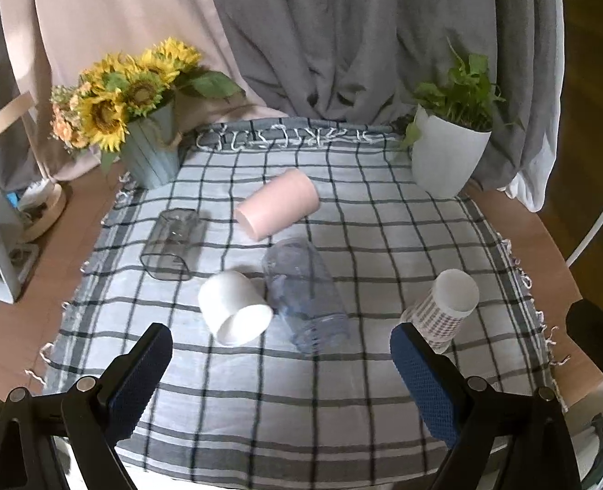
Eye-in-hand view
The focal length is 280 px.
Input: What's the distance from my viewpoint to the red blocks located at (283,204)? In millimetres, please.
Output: Not in this picture
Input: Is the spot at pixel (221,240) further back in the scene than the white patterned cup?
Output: Yes
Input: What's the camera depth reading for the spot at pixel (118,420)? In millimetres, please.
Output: ~56 mm
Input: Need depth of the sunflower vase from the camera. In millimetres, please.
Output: ~434 mm
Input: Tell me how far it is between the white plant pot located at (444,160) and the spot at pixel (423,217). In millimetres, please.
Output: ~106 mm
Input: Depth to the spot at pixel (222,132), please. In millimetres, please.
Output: ~563 mm
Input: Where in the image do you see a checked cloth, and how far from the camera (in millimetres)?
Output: (377,228), 429 mm
